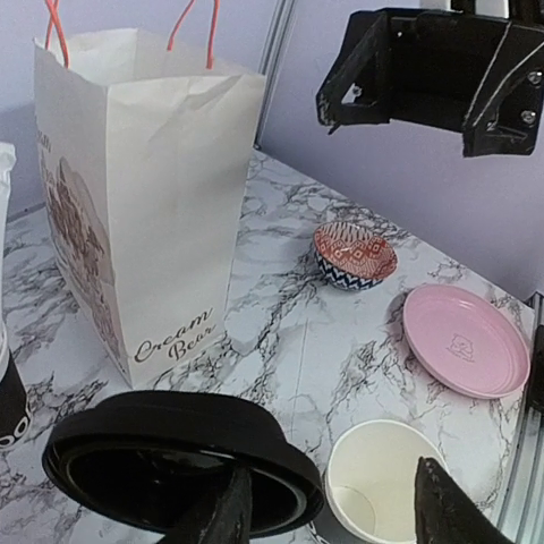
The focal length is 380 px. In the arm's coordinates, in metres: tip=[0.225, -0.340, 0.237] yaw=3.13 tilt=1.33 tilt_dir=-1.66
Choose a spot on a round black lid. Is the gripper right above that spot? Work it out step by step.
Round black lid: at (134, 458)
Where the gripper would land: (319, 493)
Error right in the image ≈ -0.061 m
Error up in the image ≈ 0.011 m
Image right, in the arm's axes = (cos(yaw), sin(yaw)) = (cos(3.13), sin(3.13)) = (-1.000, 0.012)
Image up, in the arm's axes = (-sin(yaw), cos(yaw)) = (-0.012, -1.000)
Move = error right × image right + error up × image up = -0.061 × (-1.000, 0.012) + 0.011 × (-0.012, -1.000) = (0.061, -0.012) m
Goal = tip + move = (0.225, -0.340) + (0.061, -0.012) = (0.286, -0.352) m
Distance to move = √(0.061² + (-0.012)²) = 0.062 m
Lined up (within 0.02 m)? 0.062 ≥ 0.02, so no
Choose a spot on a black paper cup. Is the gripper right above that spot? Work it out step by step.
Black paper cup: at (8, 414)
Where the gripper would land: (319, 493)
Error right in the image ≈ -0.199 m
Error up in the image ≈ 0.058 m
Image right, in the arm's axes = (cos(yaw), sin(yaw)) = (cos(3.13), sin(3.13)) = (-1.000, 0.012)
Image up, in the arm's axes = (-sin(yaw), cos(yaw)) = (-0.012, -1.000)
Move = error right × image right + error up × image up = -0.199 × (-1.000, 0.012) + 0.058 × (-0.012, -1.000) = (0.198, -0.060) m
Goal = tip + move = (0.225, -0.340) + (0.198, -0.060) = (0.423, -0.400) m
Distance to move = √(0.198² + (-0.060)²) = 0.207 m
Lined up (within 0.02 m)? 0.207 ≥ 0.02, so no
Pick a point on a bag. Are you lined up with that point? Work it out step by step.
Bag: at (146, 127)
Where the gripper would land: (319, 493)
Error right in the image ≈ -0.111 m
Error up in the image ≈ 0.157 m
Image right, in the arm's axes = (cos(yaw), sin(yaw)) = (cos(3.13), sin(3.13)) = (-1.000, 0.012)
Image up, in the arm's axes = (-sin(yaw), cos(yaw)) = (-0.012, -1.000)
Move = error right × image right + error up × image up = -0.111 × (-1.000, 0.012) + 0.157 × (-0.012, -1.000) = (0.109, -0.158) m
Goal = tip + move = (0.225, -0.340) + (0.109, -0.158) = (0.334, -0.498) m
Distance to move = √(0.109² + (-0.158)²) = 0.192 m
Lined up (within 0.02 m)? 0.192 ≥ 0.02, so no
